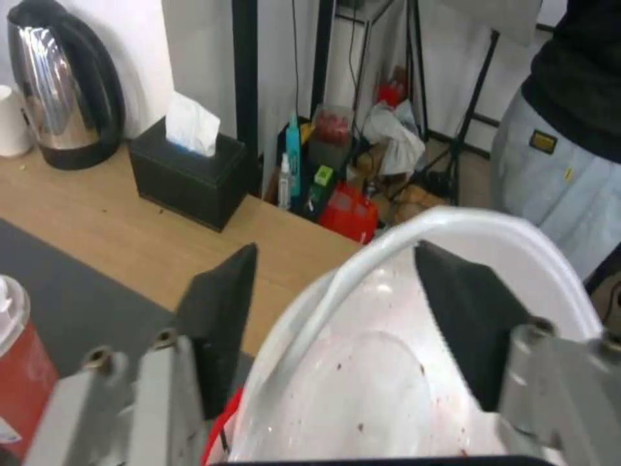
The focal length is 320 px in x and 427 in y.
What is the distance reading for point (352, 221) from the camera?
52.00 inches

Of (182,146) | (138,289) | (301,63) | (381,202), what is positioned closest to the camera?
(138,289)

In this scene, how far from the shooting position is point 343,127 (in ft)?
3.737

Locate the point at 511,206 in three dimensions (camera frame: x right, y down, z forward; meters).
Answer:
(0.527, -0.058, 0.825)

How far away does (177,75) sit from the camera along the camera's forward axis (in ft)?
2.162

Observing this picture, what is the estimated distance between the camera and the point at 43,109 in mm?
624

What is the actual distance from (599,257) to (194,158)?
932 millimetres

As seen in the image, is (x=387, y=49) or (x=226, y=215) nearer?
(x=226, y=215)

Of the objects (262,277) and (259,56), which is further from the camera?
(259,56)

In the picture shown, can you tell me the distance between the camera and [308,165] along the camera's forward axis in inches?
43.92

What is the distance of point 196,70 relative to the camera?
702 millimetres

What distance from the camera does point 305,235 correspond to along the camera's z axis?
2.181 feet

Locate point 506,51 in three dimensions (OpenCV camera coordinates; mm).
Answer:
(1409, -1000, 2248)

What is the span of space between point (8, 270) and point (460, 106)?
2.798 m

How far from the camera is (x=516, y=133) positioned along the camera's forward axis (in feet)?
2.563

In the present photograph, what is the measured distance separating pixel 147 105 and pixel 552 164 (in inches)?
37.12

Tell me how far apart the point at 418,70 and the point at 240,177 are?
6.771ft

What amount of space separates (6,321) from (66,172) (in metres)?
0.521

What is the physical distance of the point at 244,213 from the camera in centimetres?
68.1

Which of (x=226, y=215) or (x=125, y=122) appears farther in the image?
(x=125, y=122)

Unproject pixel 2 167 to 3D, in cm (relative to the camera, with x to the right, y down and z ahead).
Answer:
(-67.4, -11.2, 67.6)

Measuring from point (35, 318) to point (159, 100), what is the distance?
0.395m

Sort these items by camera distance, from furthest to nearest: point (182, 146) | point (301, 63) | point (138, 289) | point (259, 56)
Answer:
point (301, 63), point (259, 56), point (182, 146), point (138, 289)
